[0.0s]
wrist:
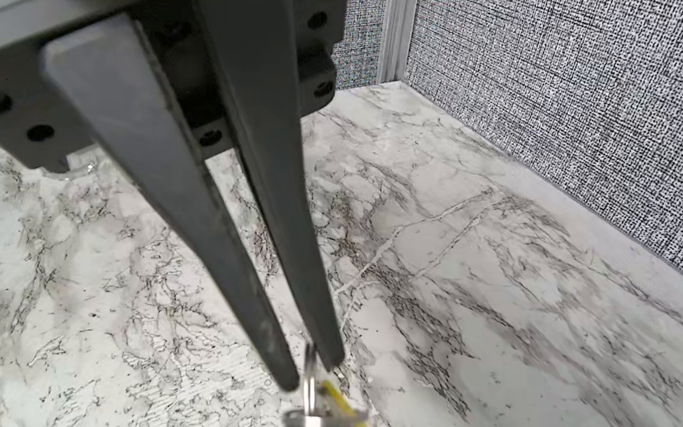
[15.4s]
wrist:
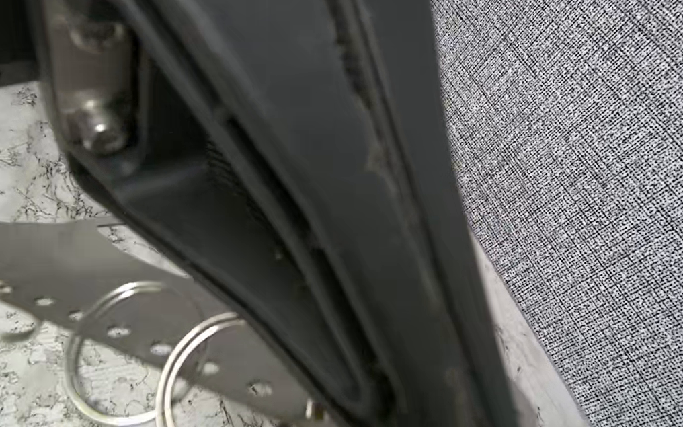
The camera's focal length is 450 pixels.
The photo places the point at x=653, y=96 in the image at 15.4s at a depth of 53.1 centimeters.
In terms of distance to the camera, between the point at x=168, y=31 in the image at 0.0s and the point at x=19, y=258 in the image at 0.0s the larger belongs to the point at x=19, y=258 in the image at 0.0s.
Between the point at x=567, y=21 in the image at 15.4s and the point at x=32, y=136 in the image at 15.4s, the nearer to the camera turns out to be the point at x=32, y=136 in the image at 15.4s.
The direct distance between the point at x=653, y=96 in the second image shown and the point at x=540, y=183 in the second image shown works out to 15.6 centimeters.
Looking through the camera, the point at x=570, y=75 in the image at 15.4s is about 59.5 centimeters away.
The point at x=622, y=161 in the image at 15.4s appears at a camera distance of 55.9 centimeters.
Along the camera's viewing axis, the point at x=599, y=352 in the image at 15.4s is 58.6 centimeters out.
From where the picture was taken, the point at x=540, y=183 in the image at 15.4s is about 63.0 centimeters away.
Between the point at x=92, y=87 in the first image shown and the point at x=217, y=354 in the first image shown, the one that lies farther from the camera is the point at x=217, y=354 in the first image shown.
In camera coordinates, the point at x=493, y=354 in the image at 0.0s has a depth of 40.2 centimeters.
